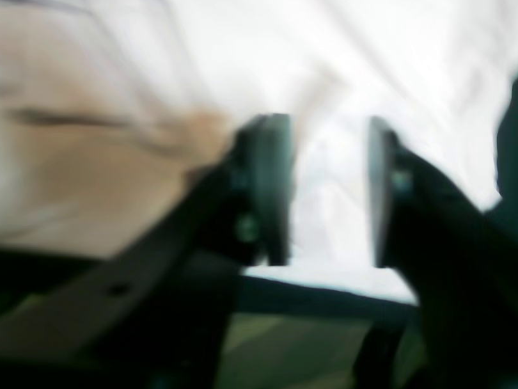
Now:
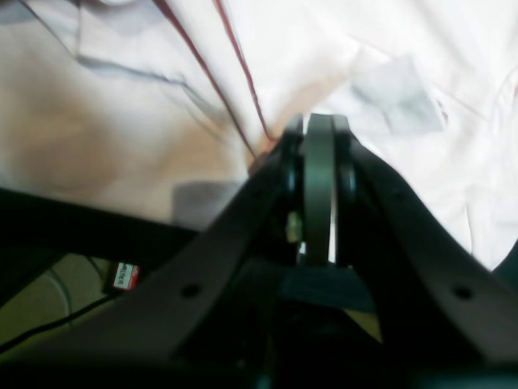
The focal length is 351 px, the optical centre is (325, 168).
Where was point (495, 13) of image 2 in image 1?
[435, 41]
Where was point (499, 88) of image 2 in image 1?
[440, 112]
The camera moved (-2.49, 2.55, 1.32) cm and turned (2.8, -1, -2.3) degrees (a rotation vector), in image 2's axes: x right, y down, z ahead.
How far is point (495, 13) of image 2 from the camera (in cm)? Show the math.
Same point in image 1: (435, 41)
Lens distortion: small
With the camera's turn undone = (435, 41) rotated by (-2.8, 1, 2.3) degrees = (445, 64)
Disparity in y = 64 - 13 = 51 px
Pixels from centre = 64 - 168 = -104 px
Depth = (focal length * move down - pixels from centre * move ahead) / disparity = (351 * 2.55 - (-104) * 1.32) / 51 = (895.05 - (-137.28)) / 51 = 1032.33 / 51 = 20.2 cm
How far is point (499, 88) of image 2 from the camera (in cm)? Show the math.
Same point in image 1: (440, 112)
Lens distortion: small
With the camera's turn undone = (440, 112) rotated by (-2.8, 1, 2.3) degrees = (448, 134)
Disparity in x = 448 - 499 = -51 px
Pixels from centre = 448 - 325 = 123 px
Depth = (focal length * move right - pixels from centre * move ahead) / disparity = (351 * (-2.49) - 123 * 1.32) / (-51) = (-873.99 - 162.36) / (-51) = -1036.35 / (-51) = 20.3 cm
